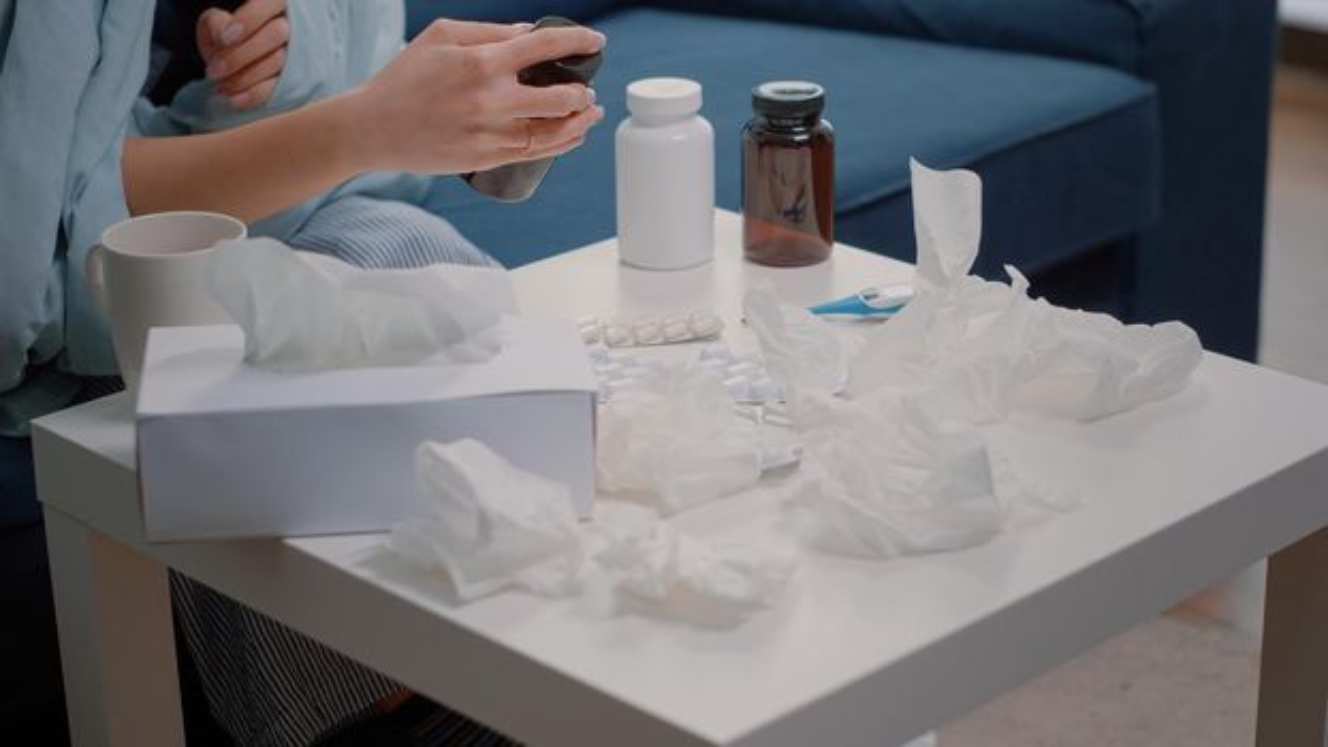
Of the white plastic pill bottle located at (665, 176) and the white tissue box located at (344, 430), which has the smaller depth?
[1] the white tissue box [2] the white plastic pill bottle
[1] the white tissue box
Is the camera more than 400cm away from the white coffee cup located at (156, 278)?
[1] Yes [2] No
[2] No
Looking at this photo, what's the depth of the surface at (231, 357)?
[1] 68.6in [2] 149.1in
[1] 68.6in
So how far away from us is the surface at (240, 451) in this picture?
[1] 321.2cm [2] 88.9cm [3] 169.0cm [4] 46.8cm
[3] 169.0cm
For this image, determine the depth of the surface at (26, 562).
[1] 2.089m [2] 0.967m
[1] 2.089m
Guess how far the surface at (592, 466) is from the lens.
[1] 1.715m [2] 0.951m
[1] 1.715m
